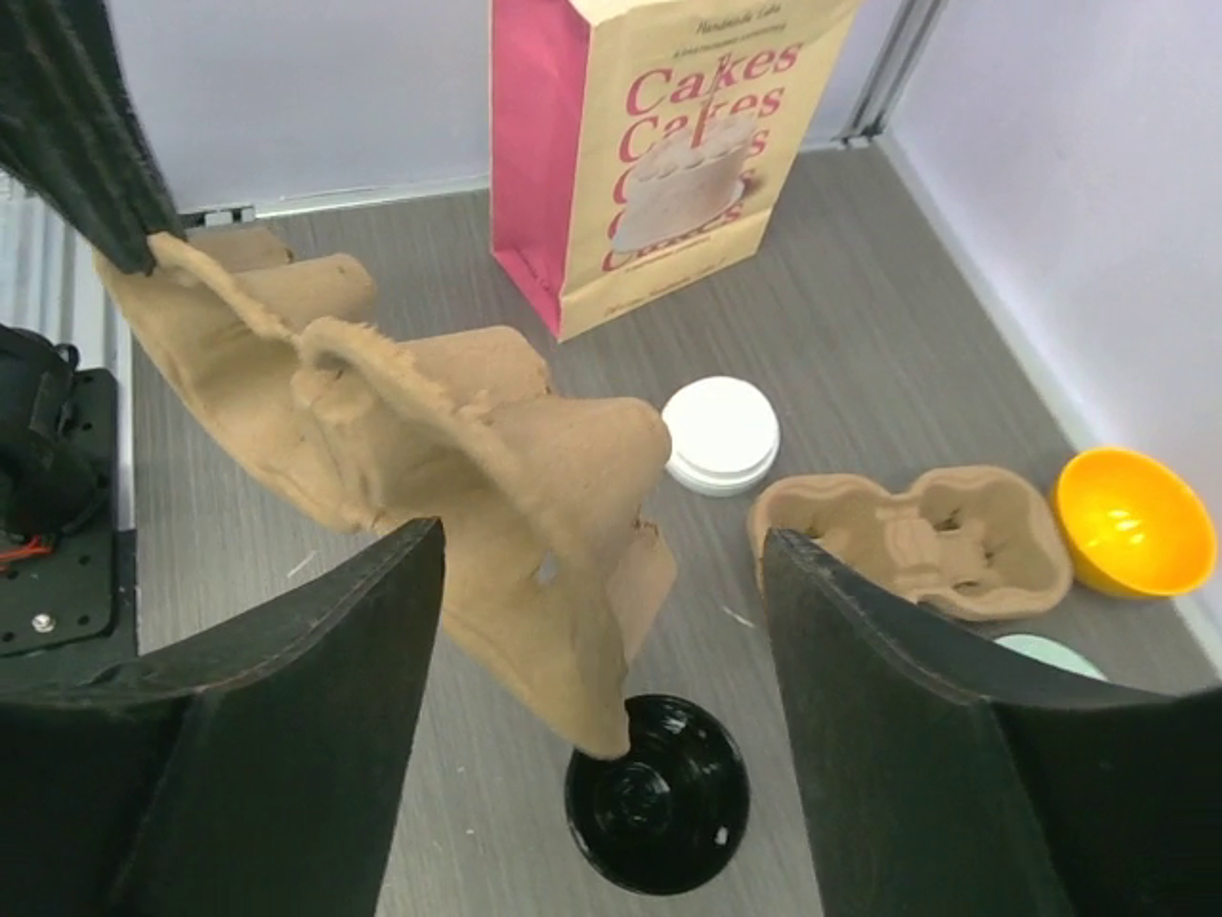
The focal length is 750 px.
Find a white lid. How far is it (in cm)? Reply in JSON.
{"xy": [722, 425], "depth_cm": 54.7}
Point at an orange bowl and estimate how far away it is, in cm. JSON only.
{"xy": [1135, 524], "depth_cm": 54.6}
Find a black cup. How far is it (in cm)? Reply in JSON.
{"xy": [655, 812], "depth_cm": 40.9}
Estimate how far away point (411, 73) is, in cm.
62.9
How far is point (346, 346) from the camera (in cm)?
15.2
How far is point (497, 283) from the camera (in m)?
0.623
